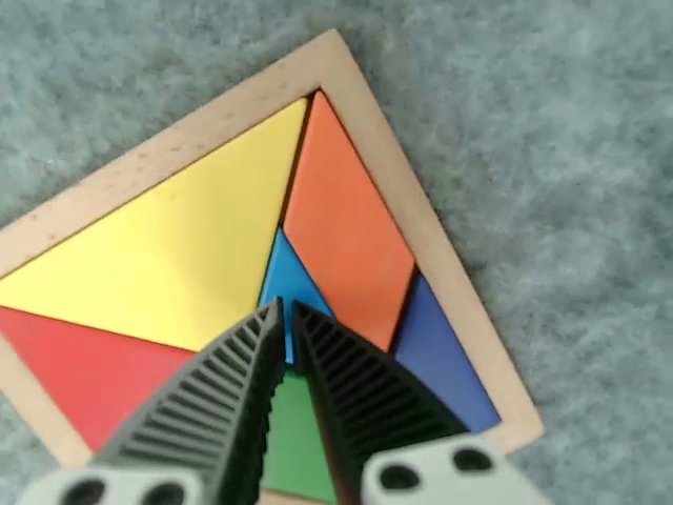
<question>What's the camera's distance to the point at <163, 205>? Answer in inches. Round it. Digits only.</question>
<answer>4</answer>
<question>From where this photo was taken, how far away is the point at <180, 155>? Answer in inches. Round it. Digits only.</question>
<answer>4</answer>
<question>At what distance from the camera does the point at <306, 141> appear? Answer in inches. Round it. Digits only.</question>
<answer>4</answer>
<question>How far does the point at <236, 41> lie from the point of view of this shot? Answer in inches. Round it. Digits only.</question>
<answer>4</answer>
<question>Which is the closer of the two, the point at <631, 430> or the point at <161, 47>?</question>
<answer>point at <161, 47></answer>
